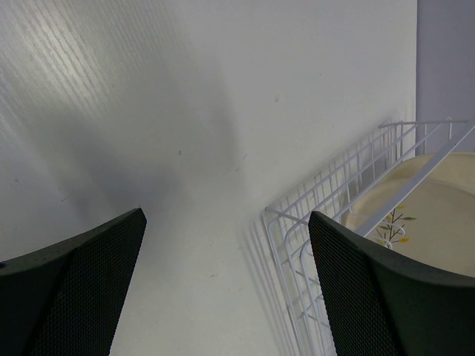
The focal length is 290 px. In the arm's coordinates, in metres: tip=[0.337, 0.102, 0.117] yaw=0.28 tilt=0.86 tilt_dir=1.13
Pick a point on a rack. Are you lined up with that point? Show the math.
Rack: pixel (332, 190)
Spot straight below the gripper: (149, 172)
Error right in the picture ≈ 0.243 m
Error up in the picture ≈ -0.062 m
Picture right, in the arm's axes = (cos(yaw), sin(yaw)) = (cos(0.28), sin(0.28)) = (0.961, 0.276)
Picture up, in the arm's axes = (-sin(yaw), cos(yaw)) = (-0.276, 0.961)
Move = error right · picture right + error up · picture up = 0.243 · (0.961, 0.276) + (-0.062) · (-0.276, 0.961) = (0.251, 0.007) m
New position = tip + move = (0.337, 0.102) + (0.251, 0.007) = (0.588, 0.109) m
Distance to move = √(0.251² + 0.007²) = 0.251 m
Lined up (within 0.02 m)? 0.251 ≥ 0.02, so no
